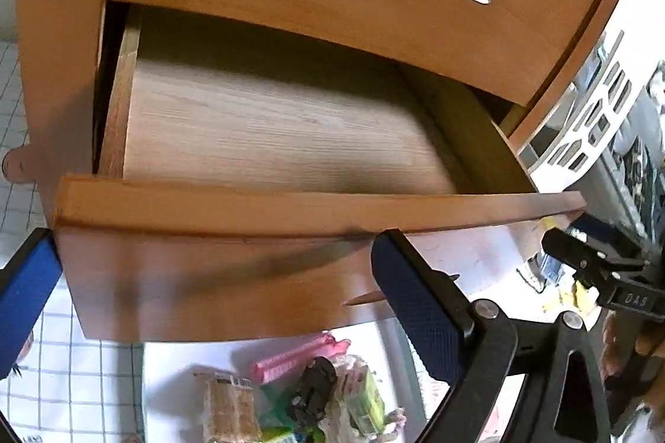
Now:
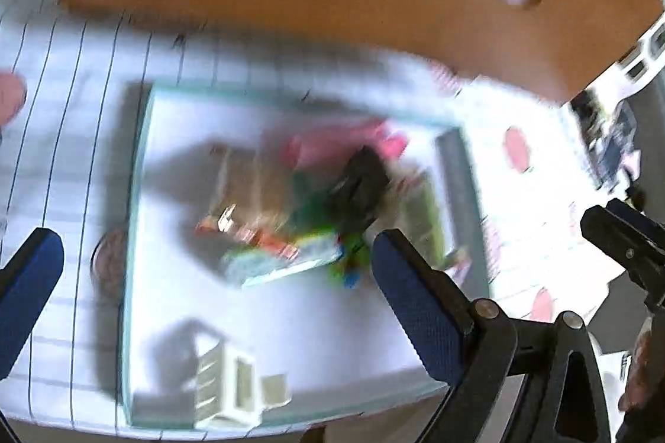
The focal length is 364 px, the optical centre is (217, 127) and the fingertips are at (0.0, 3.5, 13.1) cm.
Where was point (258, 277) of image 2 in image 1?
out of view
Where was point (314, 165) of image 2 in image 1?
[277, 380]
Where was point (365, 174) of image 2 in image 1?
[317, 383]
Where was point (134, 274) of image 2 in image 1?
out of view
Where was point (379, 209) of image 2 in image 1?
[329, 407]
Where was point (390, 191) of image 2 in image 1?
[338, 388]
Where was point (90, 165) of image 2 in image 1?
[101, 395]
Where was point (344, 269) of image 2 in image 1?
out of view
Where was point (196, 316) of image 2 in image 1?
out of view
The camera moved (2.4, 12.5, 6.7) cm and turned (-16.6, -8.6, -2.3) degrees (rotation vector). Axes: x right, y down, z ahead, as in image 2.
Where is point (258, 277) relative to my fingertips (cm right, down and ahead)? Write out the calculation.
In image 1: out of view, so can't triangulate
Depth: about 19.9 cm
Right of the camera: about 2.4 cm
Down from the camera: about 8.8 cm
From the fingertips = (right, down, depth) - fingertips = (2.4, 8.8, 19.9) - (0.0, 3.5, 13.1) = (2.4, 5.3, 6.8) cm
Between the fingers? no
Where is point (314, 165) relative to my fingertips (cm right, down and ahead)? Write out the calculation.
In image 1: (277, 380)
Lens distortion: too large to triangulate
Depth: about 25.4 cm
Right of the camera: about 7.0 cm
Down from the camera: about 2.8 cm
From the fingertips = (right, down, depth) - fingertips = (7.0, 2.8, 25.4) - (0.0, 3.5, 13.1) = (7.0, -0.7, 12.3) cm
Between the fingers? no
